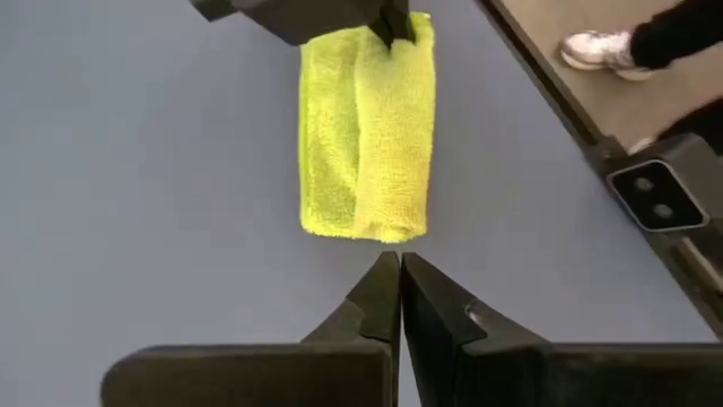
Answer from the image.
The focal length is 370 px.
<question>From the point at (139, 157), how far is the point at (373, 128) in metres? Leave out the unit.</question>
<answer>0.164</answer>
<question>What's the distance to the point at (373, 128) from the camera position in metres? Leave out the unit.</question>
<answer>0.219</answer>
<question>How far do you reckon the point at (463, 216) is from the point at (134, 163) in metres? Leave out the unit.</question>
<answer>0.226</answer>
